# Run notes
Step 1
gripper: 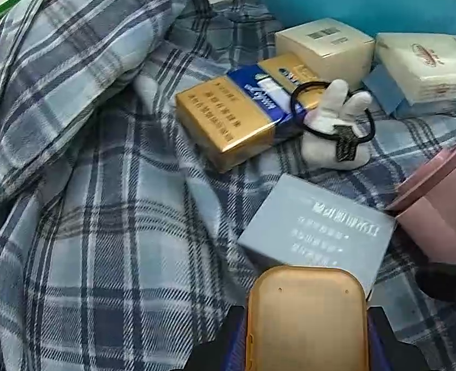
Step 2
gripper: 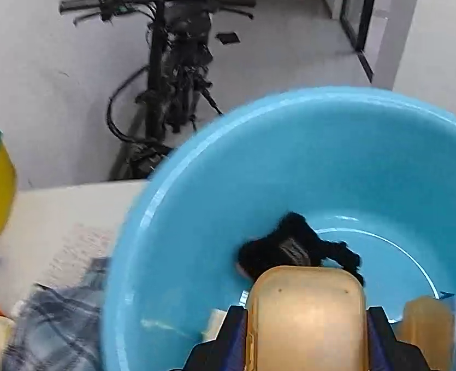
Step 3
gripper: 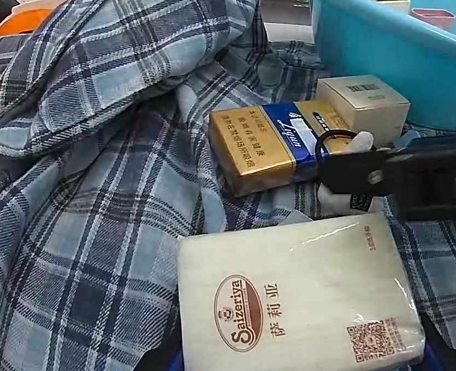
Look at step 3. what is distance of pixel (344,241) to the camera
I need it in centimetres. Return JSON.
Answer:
{"estimate_cm": 10.7}
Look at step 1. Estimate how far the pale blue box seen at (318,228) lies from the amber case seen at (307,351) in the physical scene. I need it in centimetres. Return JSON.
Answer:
{"estimate_cm": 6.5}
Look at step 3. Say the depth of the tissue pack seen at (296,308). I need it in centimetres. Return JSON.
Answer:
{"estimate_cm": 9.5}
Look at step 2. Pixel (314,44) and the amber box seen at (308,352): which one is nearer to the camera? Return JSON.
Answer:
{"estimate": "amber box seen at (308,352)"}
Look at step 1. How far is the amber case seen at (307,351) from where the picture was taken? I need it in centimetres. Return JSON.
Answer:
{"estimate_cm": 9.3}
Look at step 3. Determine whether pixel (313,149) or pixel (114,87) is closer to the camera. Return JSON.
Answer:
{"estimate": "pixel (114,87)"}
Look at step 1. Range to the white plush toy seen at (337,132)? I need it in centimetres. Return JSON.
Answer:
{"estimate_cm": 16.9}
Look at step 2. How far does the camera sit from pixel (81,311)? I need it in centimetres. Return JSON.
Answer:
{"estimate_cm": 21.7}
